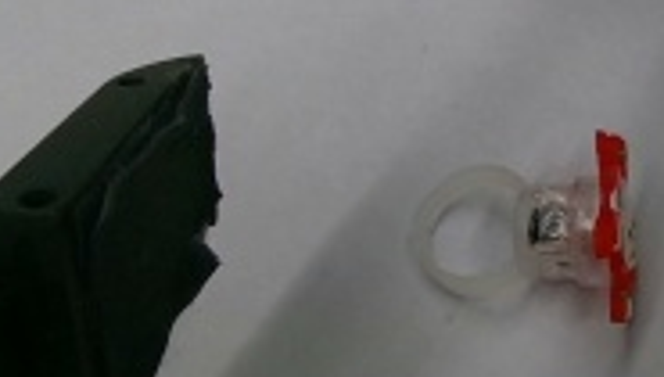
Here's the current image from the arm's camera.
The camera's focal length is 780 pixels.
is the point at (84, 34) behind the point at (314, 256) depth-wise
Yes.

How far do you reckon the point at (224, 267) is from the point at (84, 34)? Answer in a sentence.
The actual distance between the point at (224, 267) and the point at (84, 34) is close to 5.7 cm.

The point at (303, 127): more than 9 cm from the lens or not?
Yes.

